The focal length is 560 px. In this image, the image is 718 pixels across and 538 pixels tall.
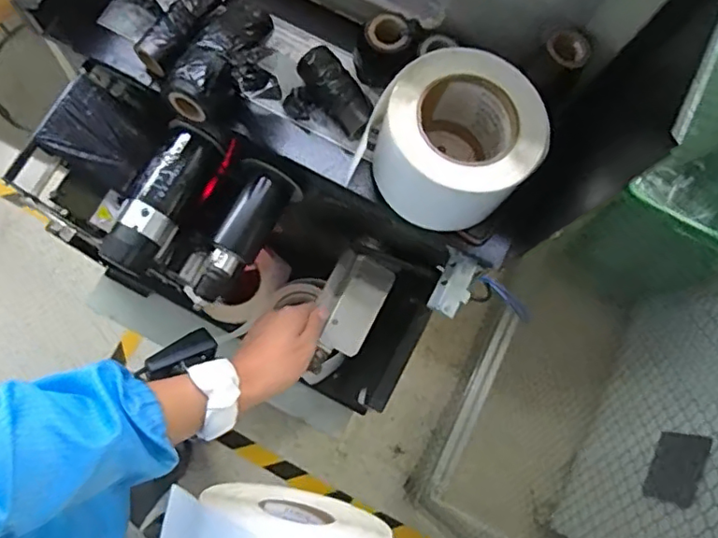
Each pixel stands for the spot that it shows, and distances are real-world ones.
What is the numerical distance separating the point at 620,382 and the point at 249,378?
1034 millimetres

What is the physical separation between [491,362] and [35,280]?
117.1cm

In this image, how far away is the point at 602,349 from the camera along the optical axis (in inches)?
53.12

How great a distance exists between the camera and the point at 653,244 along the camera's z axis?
1.271m

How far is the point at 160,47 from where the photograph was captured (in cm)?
48.7

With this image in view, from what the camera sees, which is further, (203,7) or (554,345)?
(554,345)

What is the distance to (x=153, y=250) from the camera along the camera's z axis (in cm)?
52.3

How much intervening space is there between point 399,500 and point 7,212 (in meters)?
1.252

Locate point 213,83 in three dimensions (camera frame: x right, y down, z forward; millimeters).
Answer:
(-122, -155, 462)

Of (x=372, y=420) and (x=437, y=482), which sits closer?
(x=437, y=482)

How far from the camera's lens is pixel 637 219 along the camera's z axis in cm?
128.6

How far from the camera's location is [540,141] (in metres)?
0.442

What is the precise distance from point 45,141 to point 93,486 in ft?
1.017

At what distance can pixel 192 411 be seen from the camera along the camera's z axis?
0.477m

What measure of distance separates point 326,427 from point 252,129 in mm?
476

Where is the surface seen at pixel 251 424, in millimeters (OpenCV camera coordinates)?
(-272, 390, 1393)

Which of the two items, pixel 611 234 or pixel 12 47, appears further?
pixel 12 47

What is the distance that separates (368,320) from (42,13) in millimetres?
440

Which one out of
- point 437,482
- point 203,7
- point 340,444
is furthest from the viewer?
point 340,444

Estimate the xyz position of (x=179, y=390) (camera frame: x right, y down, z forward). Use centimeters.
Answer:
(-15.6, 10.6, 47.9)

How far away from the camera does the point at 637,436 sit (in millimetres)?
1146

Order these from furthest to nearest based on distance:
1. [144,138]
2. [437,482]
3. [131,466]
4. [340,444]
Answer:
[340,444]
[437,482]
[144,138]
[131,466]

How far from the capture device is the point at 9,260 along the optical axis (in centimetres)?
142.1
